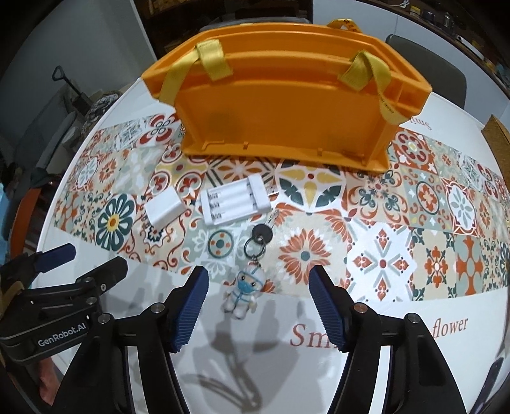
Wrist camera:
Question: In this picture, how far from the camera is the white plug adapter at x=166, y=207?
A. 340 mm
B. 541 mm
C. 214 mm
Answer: C

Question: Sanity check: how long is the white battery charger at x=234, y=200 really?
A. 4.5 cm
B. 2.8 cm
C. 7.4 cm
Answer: C

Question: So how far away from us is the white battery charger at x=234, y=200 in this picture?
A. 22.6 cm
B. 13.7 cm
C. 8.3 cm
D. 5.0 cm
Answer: A

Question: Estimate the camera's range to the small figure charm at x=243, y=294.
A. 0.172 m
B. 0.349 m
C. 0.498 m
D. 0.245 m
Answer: A

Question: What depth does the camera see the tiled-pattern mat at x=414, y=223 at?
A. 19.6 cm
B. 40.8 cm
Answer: A

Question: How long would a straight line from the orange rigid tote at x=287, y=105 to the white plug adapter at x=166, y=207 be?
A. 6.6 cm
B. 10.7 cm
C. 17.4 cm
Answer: C

